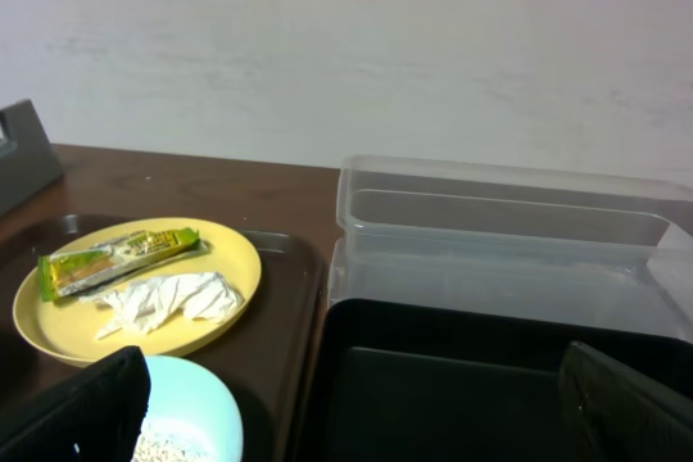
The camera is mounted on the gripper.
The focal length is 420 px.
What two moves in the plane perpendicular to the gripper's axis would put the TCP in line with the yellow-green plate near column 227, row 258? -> Go 11.2 centimeters left and 11.7 centimeters down.
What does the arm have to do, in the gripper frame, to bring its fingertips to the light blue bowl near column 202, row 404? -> Shift 8.0 centimeters left, 11.4 centimeters down and 9.7 centimeters forward.
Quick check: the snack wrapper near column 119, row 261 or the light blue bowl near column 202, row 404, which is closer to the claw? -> Looks like the light blue bowl.
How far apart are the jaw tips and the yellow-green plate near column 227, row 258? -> It measures 31.7 centimeters.
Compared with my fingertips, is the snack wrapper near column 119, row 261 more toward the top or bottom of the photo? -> The snack wrapper near column 119, row 261 is nearer the top of the photo than the fingertips.
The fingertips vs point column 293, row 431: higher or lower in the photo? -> The fingertips are higher in the photo.
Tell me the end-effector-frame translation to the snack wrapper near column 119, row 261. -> Using the gripper's own axes, the move from the fingertips to the snack wrapper near column 119, row 261 is 20.1 centimeters left, 10.7 centimeters down and 24.9 centimeters forward.
